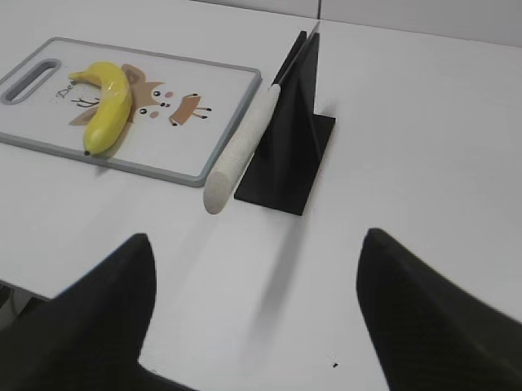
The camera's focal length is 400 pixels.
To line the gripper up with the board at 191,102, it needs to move 8.2 cm to the left.
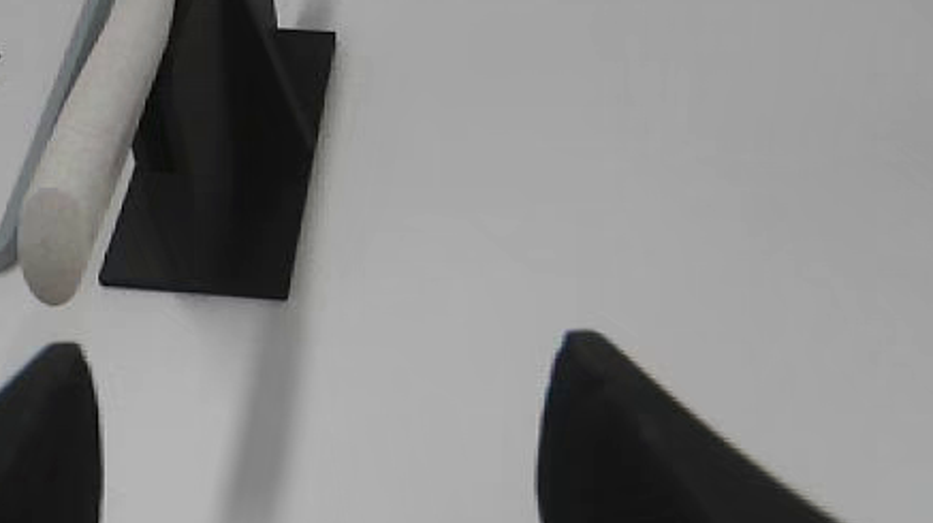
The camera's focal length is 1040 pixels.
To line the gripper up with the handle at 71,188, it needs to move 6.1 cm to the left.
